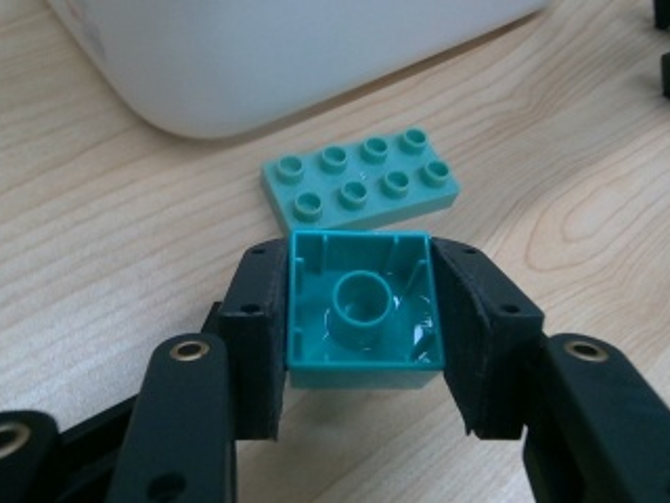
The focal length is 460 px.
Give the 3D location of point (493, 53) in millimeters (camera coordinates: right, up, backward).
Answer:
(78, 98, -227)

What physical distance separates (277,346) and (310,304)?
2.1cm

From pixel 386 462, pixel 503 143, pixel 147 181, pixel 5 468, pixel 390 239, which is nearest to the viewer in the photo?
pixel 5 468

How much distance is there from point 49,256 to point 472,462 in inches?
5.36

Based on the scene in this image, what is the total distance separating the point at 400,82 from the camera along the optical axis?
0.668 ft

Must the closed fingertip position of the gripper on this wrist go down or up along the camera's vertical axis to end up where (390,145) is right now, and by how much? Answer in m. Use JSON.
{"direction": "up", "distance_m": 0.045}

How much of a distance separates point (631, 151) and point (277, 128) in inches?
6.08

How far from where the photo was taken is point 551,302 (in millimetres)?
155

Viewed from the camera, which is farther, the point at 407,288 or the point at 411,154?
the point at 411,154

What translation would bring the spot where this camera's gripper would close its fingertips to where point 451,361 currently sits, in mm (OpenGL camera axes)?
(18, -14, 25)

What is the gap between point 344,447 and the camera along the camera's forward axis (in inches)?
4.73

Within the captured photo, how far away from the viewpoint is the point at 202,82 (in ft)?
0.438

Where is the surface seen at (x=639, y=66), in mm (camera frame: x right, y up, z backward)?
(158, 96, -242)

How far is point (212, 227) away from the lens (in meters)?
0.148

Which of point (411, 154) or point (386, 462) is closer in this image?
point (386, 462)

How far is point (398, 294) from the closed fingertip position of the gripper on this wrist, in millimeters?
15

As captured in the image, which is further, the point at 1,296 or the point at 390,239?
the point at 1,296

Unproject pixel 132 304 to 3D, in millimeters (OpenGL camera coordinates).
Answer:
(-59, -16, -130)

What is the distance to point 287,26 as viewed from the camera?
133 millimetres

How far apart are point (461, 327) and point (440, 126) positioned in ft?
0.423

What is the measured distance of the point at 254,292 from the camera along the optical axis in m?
0.079

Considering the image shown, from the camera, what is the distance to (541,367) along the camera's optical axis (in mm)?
71

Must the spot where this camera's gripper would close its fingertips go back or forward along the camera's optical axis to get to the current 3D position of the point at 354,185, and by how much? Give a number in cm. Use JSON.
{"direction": "forward", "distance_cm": 3.7}

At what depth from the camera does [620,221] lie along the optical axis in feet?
0.591

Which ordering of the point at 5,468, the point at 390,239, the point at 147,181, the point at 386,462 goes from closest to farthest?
the point at 5,468 → the point at 390,239 → the point at 386,462 → the point at 147,181

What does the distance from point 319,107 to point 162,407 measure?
0.153m
